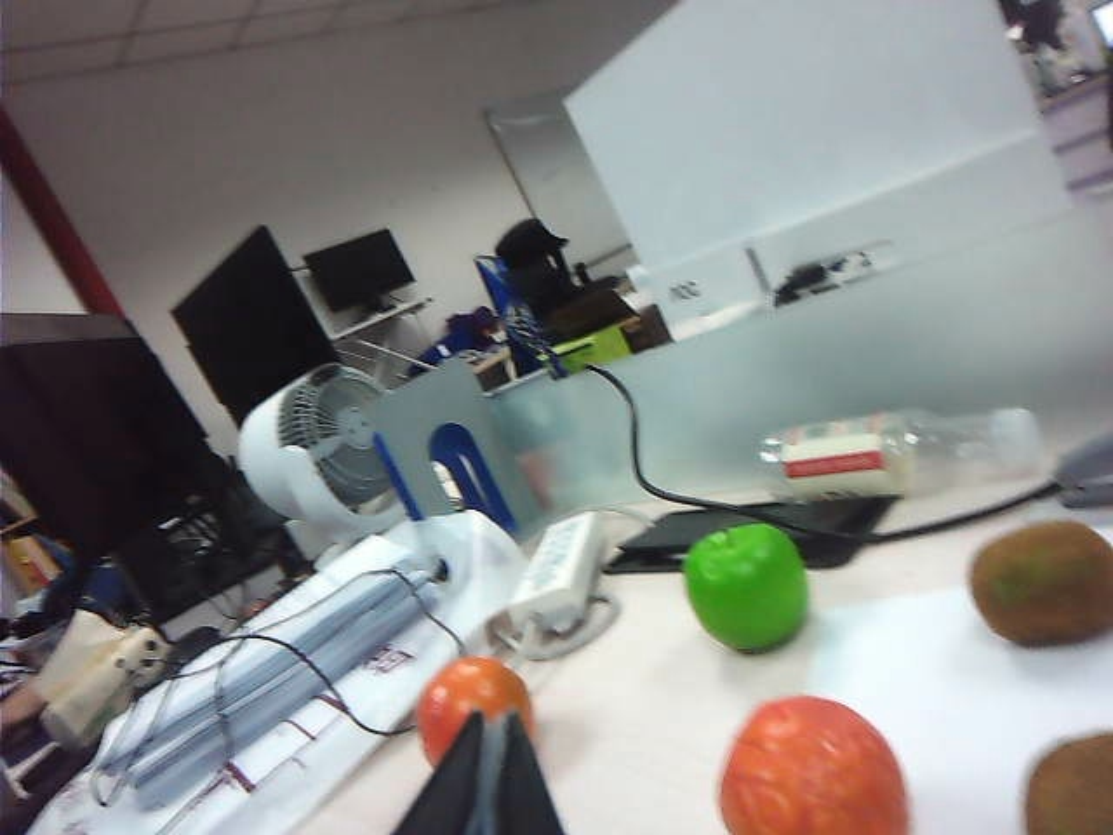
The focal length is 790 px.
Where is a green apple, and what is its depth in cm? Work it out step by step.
Location: (743, 573)
Endpoints: (733, 529), (761, 650)
Size in pixels = √((761 - 733)² + (650 - 529)²) = 124 px
Physical size ≈ 7.7 cm
Distance from the camera = focal length × physical size / size in pixels = 790 × 7.7 / 124 = 49.1 cm
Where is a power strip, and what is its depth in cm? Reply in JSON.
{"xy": [553, 590], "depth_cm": 65.9}
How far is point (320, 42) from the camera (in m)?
4.67
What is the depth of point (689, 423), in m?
0.81
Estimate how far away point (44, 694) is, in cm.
92.4
